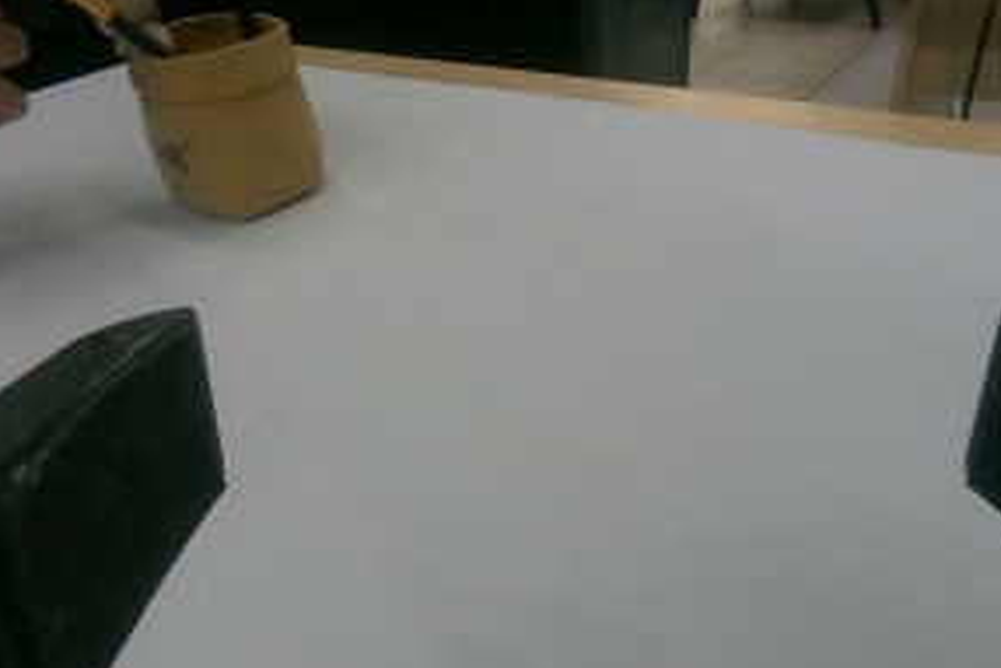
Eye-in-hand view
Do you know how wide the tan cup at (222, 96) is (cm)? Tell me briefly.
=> The width across the tan cup at (222, 96) works out to 7.1cm.
